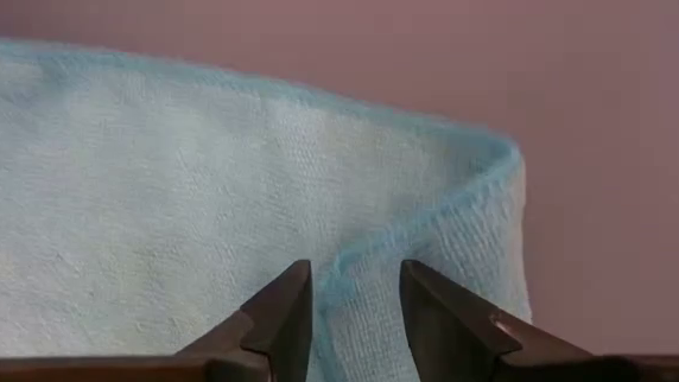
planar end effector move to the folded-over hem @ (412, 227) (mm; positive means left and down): -18, -11
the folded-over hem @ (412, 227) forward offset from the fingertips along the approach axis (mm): 13
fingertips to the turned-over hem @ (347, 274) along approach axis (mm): 11
